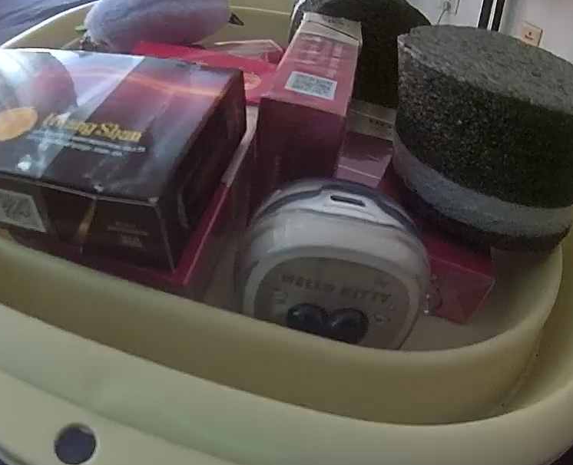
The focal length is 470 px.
<question>Does the spot at pixel 531,281 appear closer to the camera than the spot at pixel 31,267 in this picture? Write 1 for yes and 0 for no.</question>
<answer>0</answer>
<question>Checking: how far is the spot at pixel 104,16 from my camera right now in m? Use a full sentence.</question>
<answer>From the viewpoint of this photo, the spot at pixel 104,16 is 0.170 m away.</answer>
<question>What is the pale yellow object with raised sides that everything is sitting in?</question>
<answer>A plastic basket or tub</answer>
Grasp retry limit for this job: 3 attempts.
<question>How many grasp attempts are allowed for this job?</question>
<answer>3 attempts</answer>
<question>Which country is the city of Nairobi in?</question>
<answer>Kenya</answer>
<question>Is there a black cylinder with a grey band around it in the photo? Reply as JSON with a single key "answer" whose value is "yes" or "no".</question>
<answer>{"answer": "yes"}</answer>
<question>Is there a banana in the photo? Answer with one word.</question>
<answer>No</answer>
<question>Estimate the distance between the camera and the spot at pixel 311,103. In m, please. Use a full sentence.</question>
<answer>The spot at pixel 311,103 is at a depth of 0.121 m.</answer>
<question>Guess how far the spot seen at 157,11 is from the lens. In m, please. Use a full sentence.</question>
<answer>The distance between the lens and the spot seen at 157,11 is 0.169 m.</answer>
